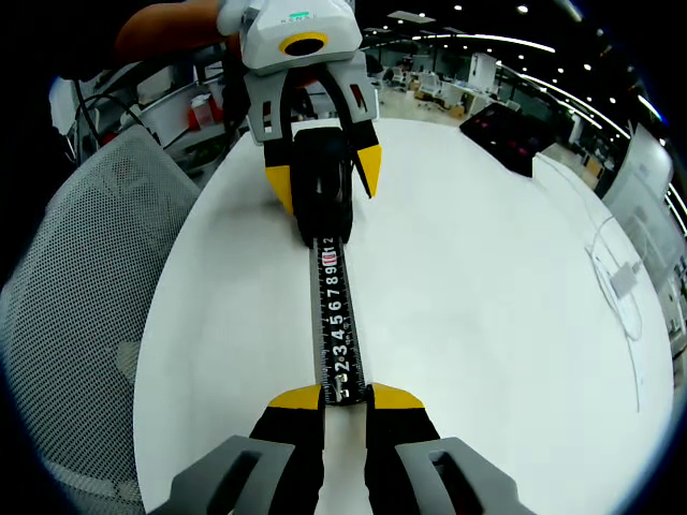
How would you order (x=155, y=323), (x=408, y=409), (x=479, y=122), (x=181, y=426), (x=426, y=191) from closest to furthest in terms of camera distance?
(x=408, y=409), (x=181, y=426), (x=155, y=323), (x=426, y=191), (x=479, y=122)

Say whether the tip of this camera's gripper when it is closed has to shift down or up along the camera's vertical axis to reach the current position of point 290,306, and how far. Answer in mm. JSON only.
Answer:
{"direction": "up", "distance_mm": 35}

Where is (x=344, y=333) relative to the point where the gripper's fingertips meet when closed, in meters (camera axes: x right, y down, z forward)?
(-0.006, -0.024, 0.011)

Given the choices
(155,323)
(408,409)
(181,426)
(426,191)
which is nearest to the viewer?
(408,409)

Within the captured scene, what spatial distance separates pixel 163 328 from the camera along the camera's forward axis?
146 millimetres

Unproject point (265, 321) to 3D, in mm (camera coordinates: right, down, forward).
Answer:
(-59, 37, 157)

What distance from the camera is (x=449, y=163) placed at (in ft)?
1.02

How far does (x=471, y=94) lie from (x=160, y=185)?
4.38m

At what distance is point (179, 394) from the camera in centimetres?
11.6

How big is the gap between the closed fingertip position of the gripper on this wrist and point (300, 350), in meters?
0.04

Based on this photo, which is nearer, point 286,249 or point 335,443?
point 335,443

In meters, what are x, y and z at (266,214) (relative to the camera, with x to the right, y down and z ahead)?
(-0.087, -0.062, 0.231)

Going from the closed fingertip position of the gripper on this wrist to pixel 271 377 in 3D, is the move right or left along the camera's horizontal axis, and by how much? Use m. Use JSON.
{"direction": "left", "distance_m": 0.053}

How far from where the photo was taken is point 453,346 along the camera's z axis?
0.14 meters

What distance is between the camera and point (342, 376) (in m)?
0.12

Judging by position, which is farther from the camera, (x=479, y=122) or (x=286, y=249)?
(x=479, y=122)

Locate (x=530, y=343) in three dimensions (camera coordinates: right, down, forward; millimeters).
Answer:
(149, 59, 132)

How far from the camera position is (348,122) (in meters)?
0.16

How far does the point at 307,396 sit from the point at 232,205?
0.24 metres

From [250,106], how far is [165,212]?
18.7cm

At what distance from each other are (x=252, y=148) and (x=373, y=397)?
1.439 feet

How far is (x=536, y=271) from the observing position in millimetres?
176

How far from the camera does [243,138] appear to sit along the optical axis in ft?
1.33

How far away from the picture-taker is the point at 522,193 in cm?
27.2

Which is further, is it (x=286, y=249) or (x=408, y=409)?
(x=286, y=249)

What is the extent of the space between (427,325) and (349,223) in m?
0.10

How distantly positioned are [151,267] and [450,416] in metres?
0.32
